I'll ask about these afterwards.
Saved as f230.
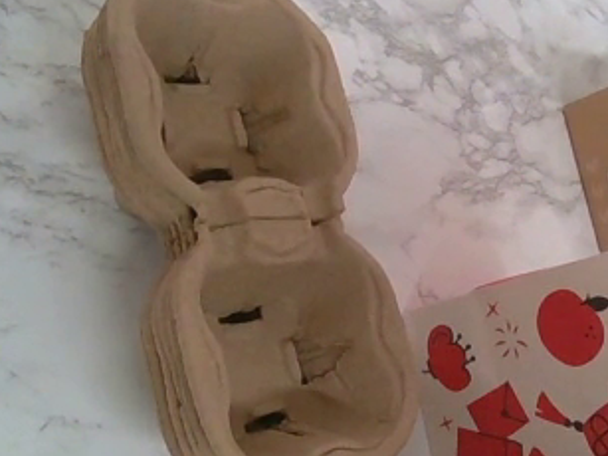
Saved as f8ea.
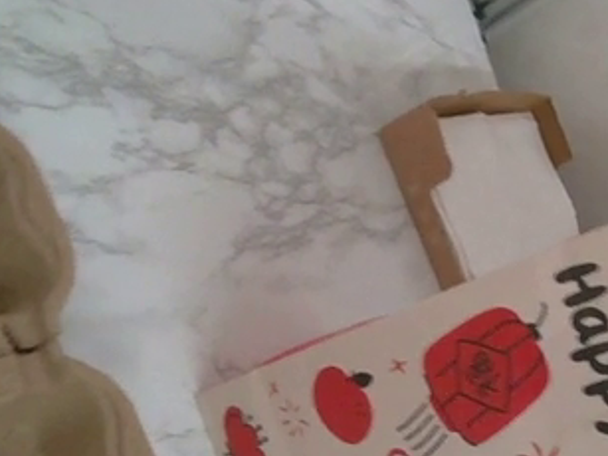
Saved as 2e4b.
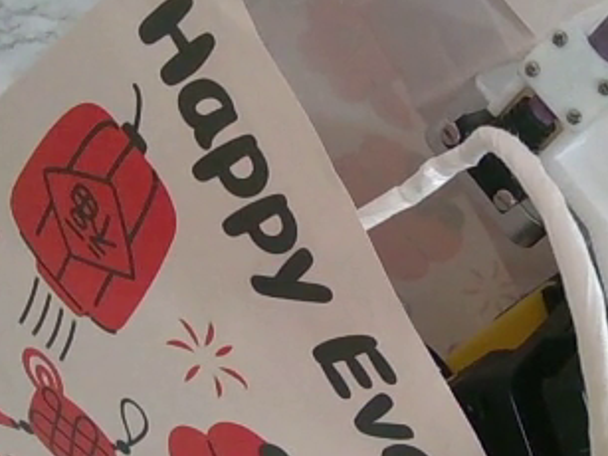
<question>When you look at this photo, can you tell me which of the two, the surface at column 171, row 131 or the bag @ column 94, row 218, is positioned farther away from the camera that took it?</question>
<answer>bag @ column 94, row 218</answer>
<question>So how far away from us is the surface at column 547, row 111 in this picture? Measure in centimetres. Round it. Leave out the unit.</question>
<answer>17</answer>
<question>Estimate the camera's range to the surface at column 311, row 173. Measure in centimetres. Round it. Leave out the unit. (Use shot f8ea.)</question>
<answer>56</answer>
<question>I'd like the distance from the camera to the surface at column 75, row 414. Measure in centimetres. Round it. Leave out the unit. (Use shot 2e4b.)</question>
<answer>24</answer>
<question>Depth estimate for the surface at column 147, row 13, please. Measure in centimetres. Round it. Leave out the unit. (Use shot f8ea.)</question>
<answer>53</answer>
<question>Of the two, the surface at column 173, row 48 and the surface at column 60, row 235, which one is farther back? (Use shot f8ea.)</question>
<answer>surface at column 173, row 48</answer>
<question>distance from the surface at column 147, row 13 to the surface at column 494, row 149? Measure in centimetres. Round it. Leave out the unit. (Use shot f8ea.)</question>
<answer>31</answer>
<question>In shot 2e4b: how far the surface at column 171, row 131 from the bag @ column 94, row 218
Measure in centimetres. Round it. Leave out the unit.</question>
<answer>4</answer>
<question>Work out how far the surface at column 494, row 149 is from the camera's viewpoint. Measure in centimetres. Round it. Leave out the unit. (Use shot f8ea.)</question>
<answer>68</answer>
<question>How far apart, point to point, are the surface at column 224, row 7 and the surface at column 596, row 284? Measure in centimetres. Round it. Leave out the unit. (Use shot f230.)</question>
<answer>21</answer>
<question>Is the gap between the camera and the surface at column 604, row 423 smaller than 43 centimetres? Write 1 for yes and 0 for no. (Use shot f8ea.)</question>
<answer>1</answer>
